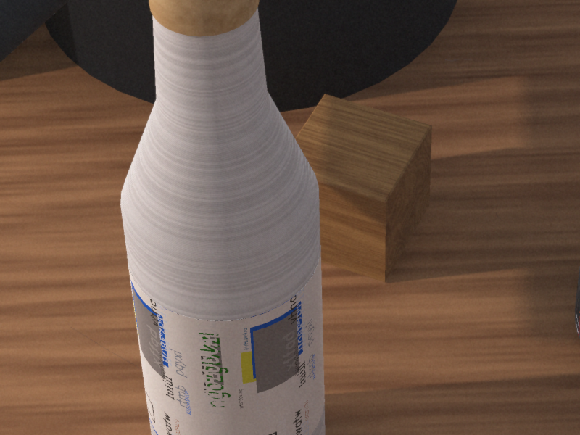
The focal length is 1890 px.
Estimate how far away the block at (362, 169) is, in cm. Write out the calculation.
Real span ≈ 6.2 cm
Edge pixels: (334, 265), (380, 110)
Apparent span = √((380 − 334)² + (265 − 110)²) = 162 px
Distance from the camera = focal length × real span ÷ apparent span = 1890 × 6.2 ÷ 162 = 72.3 cm
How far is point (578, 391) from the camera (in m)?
0.690
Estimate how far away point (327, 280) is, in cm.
73.1
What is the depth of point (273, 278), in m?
0.560
